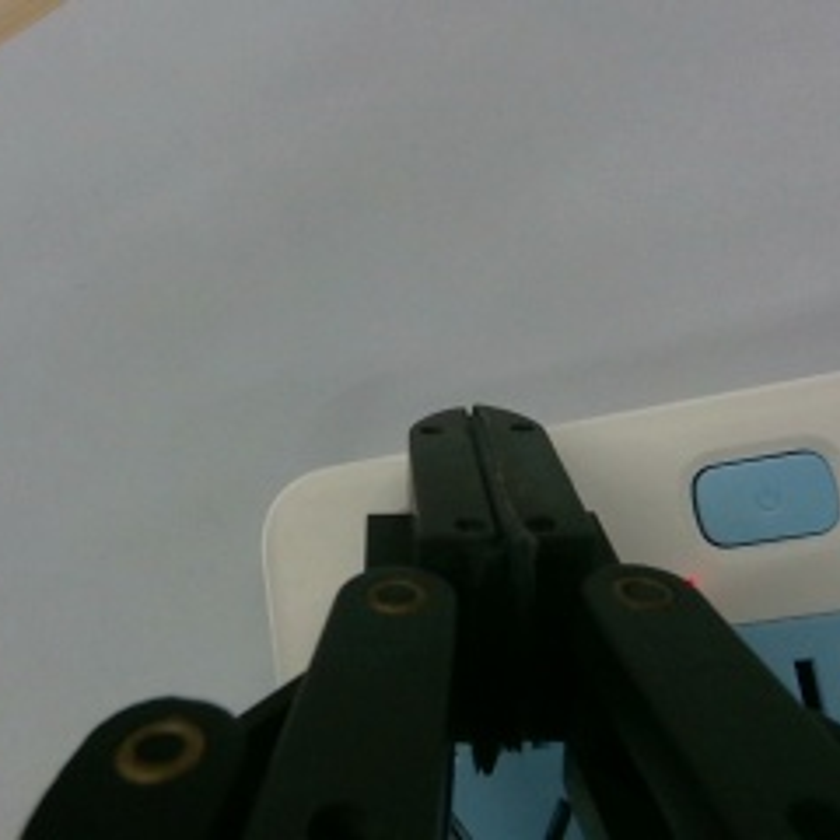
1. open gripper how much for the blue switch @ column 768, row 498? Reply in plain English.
About 1.1 cm, judging by the image.
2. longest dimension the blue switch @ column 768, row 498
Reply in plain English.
Approximately 1.7 cm.
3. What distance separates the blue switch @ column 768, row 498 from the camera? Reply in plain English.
About 10.2 cm from the camera.
